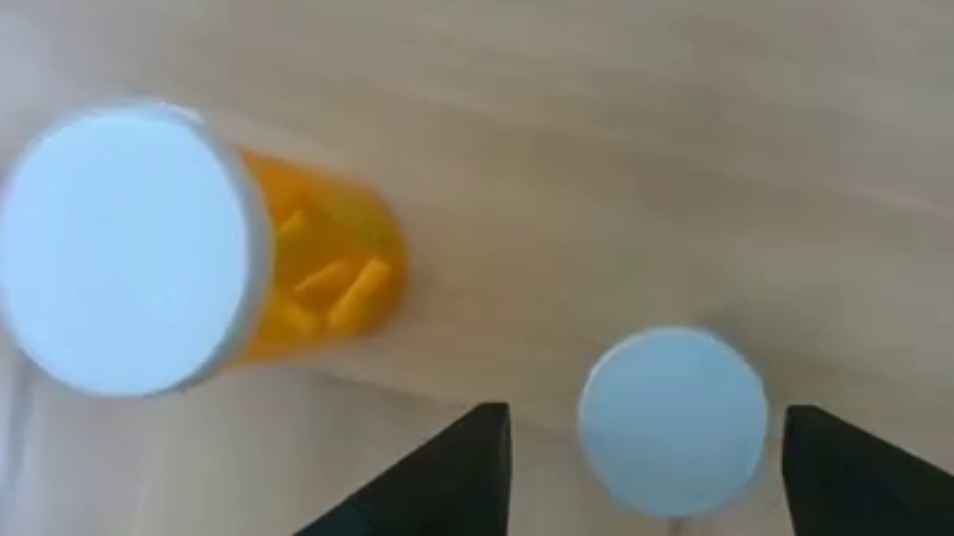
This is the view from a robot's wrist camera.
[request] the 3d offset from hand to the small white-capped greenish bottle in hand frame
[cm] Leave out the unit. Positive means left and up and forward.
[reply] (-0.3, 0.4, -0.3)
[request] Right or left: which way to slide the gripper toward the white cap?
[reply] left
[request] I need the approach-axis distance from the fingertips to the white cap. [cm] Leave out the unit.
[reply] 1.1
